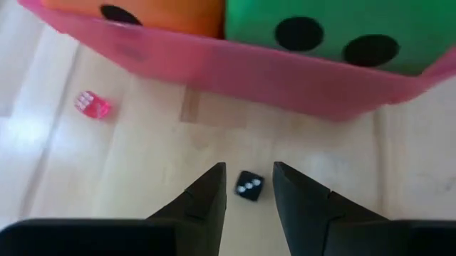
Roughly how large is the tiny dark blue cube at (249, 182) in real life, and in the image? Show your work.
True size ≈ 1.4 cm
Opposite edges: (244, 198), (253, 173)
Size in pixels = √((253 − 244)² + (198 − 173)²) = 27 px
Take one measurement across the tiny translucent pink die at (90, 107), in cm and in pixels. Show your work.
True size ≈ 1.5 cm
Opposite edges: (86, 115), (98, 96)
Size in pixels = √((98 − 86)² + (115 − 96)²) = 22 px
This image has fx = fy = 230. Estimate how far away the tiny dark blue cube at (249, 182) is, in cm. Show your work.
Distance = focal length × true size / size in pixels = 230 × 1.4 / 27 = 11.9 cm
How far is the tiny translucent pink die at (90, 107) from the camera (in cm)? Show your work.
Distance = focal length × true size / size in pixels = 230 × 1.5 / 22 = 15.7 cm
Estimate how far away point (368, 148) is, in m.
0.13
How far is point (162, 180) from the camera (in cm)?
14.0
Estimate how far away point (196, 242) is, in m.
0.05
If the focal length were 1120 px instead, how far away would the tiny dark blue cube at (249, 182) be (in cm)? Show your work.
Distance = focal length × true size / size in pixels = 1120 × 1.4 / 27 = 58.1 cm
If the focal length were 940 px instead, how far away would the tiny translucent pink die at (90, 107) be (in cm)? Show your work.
Distance = focal length × true size / size in pixels = 940 × 1.5 / 22 = 64.1 cm
